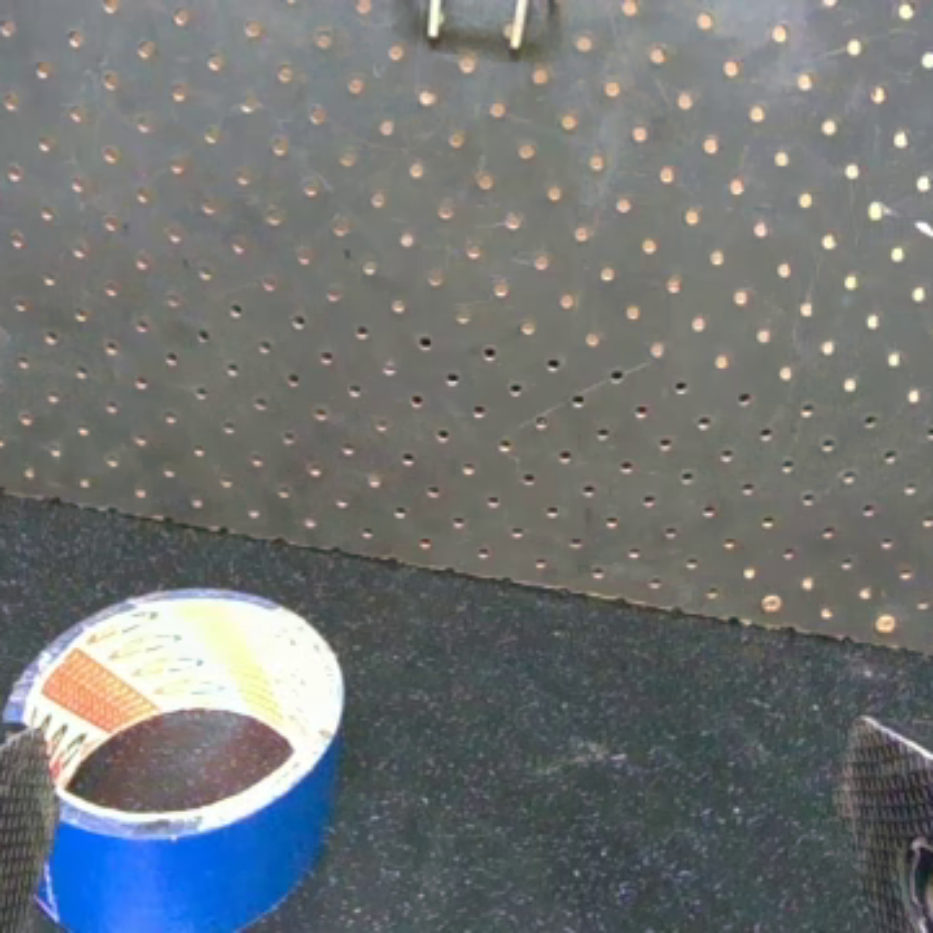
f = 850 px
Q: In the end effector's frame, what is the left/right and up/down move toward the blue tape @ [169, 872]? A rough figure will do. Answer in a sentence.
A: For the TCP to aim directly at the blue tape @ [169, 872], the required in-plane correction is 7 centimeters to the left and 11 centimeters down.
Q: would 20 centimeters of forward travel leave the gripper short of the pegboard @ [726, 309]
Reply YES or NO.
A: YES
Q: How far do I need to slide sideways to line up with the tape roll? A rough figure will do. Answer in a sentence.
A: Seen from the wrist camera, the tape roll is offset from the fingertips by 9 centimeters to the left.
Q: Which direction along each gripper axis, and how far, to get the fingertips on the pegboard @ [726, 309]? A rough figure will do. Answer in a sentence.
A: It's 10 centimeters to the right, 2 centimeters down and 24 centimeters forward.
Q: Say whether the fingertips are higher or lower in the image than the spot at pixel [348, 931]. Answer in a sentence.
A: In the image, the fingertips appear higher than the spot at pixel [348, 931].
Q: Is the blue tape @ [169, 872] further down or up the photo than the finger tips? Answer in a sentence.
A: In the photo, the blue tape @ [169, 872] appears further down.
